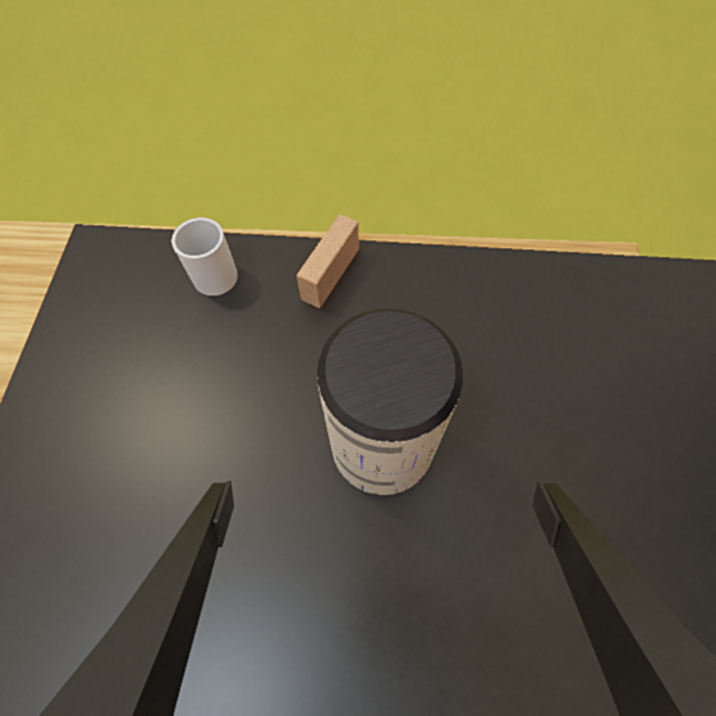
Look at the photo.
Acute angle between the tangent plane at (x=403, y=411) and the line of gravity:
90°
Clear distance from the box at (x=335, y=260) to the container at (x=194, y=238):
2.1 in
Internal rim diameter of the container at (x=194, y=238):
1.2 in
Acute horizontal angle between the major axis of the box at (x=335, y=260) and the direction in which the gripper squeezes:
62°
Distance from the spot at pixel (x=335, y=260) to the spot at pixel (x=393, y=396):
6.9 in
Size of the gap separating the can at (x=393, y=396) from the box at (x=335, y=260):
3.2 in
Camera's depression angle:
64°
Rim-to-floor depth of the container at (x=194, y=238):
1.8 in
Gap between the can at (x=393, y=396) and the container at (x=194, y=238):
5.3 in
